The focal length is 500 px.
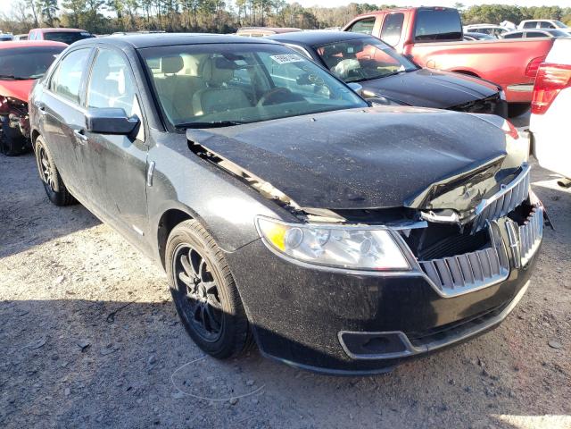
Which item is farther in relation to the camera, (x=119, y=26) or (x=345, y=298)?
(x=119, y=26)

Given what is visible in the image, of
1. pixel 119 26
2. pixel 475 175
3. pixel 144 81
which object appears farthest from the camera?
pixel 119 26

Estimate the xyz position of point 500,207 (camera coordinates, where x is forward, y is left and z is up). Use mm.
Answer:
(2436, -1041, 32)

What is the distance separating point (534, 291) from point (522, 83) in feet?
18.1

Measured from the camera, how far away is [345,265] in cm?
207

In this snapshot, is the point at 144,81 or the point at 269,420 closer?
the point at 269,420

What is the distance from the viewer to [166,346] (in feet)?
9.64

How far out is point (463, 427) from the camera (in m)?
2.26

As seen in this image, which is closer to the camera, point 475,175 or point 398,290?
point 398,290

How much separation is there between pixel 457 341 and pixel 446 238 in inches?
18.4

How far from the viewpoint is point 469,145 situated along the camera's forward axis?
262 cm

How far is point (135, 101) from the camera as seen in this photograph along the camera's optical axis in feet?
10.4

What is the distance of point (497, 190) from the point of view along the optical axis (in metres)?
2.49

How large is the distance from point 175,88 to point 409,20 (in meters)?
6.70

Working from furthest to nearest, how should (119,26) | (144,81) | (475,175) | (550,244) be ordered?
1. (119,26)
2. (550,244)
3. (144,81)
4. (475,175)

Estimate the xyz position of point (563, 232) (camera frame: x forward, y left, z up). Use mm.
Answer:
(4168, -2298, -151)

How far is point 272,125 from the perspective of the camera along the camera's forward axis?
3.00m

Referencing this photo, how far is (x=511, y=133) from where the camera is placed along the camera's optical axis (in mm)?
3018

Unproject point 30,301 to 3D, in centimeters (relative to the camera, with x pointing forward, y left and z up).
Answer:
(349, 176, -60)

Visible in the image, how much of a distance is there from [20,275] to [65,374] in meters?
1.46

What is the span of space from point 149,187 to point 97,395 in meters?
1.16

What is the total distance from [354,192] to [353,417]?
3.49ft

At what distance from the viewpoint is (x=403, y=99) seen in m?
5.75
